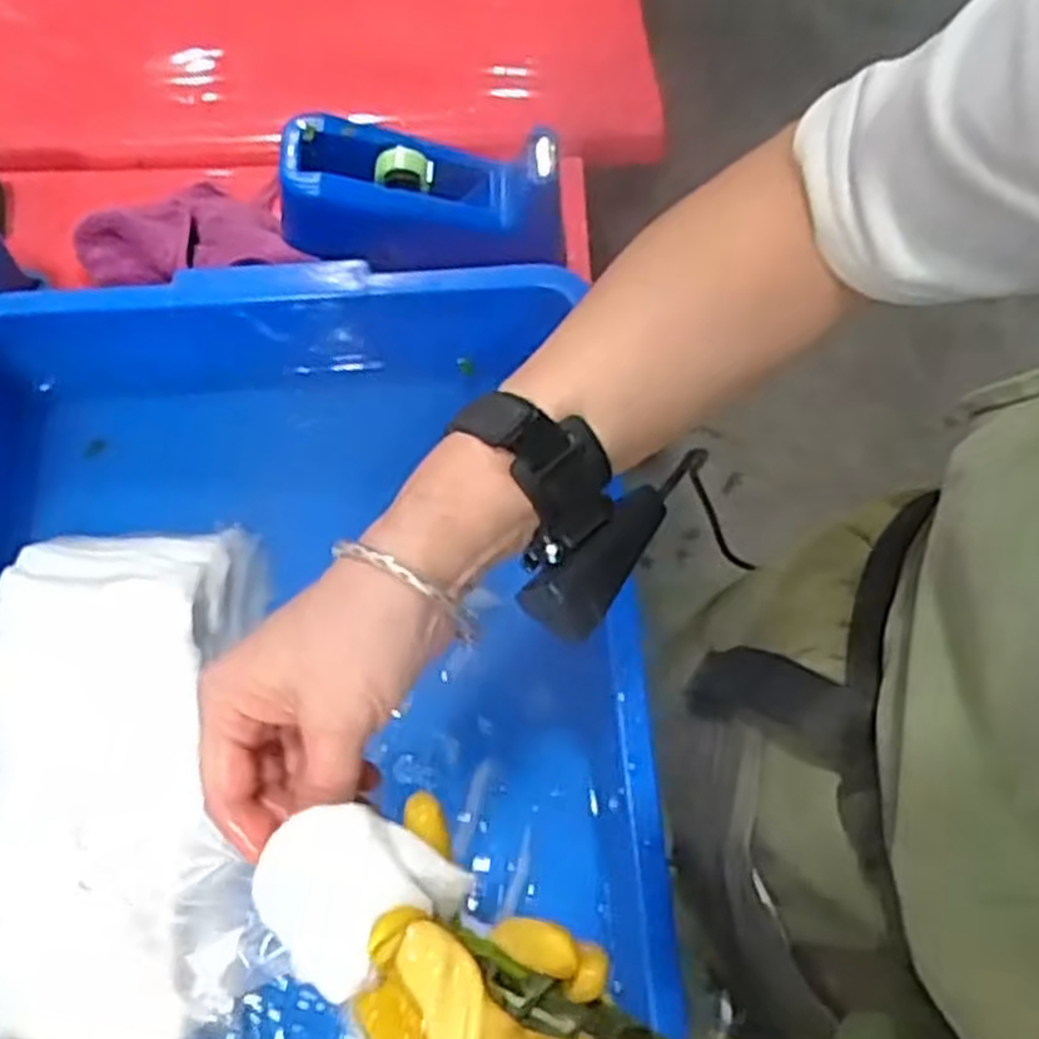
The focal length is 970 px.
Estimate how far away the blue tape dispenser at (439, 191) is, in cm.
67.8
